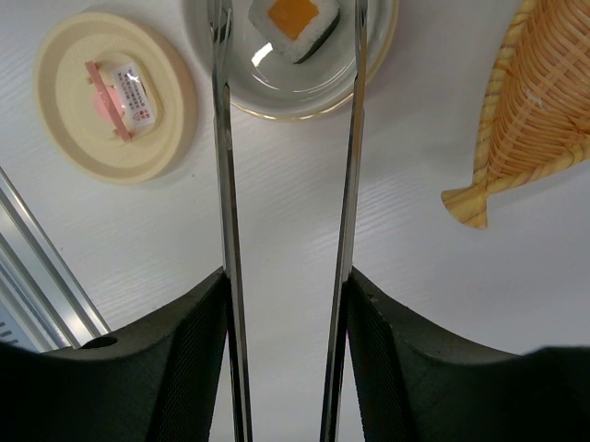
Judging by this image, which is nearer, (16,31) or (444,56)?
(444,56)

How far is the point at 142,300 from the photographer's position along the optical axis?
32.7 centimetres

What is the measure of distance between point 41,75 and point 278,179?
0.596ft

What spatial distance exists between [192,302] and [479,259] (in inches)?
9.12

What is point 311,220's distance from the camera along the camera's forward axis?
274 mm

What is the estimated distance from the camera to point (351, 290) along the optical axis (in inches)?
4.79

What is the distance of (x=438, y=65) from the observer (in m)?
0.225

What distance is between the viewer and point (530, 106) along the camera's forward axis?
215 mm

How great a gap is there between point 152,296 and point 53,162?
138mm

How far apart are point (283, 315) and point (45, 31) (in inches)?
11.00

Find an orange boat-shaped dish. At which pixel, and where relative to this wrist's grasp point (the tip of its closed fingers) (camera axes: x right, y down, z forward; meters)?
(530, 110), offset (0.146, -0.088, 0.066)

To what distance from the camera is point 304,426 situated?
349 millimetres

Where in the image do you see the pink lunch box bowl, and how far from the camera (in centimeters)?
(142,139), 26.1 centimeters

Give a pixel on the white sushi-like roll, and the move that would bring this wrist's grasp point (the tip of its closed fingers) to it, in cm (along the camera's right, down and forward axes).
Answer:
(295,20), offset (0.4, -13.2, 4.8)

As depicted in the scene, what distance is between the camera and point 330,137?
0.824ft

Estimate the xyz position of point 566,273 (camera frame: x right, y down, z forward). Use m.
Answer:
(0.196, 0.036, 0.257)

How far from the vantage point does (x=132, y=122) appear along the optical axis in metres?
0.251

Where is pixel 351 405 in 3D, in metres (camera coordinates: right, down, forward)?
(0.052, 0.167, 0.330)

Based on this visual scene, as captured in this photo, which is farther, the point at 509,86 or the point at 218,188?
the point at 218,188

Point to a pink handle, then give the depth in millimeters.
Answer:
(108, 100), 243 millimeters

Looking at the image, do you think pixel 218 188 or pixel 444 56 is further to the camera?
pixel 218 188
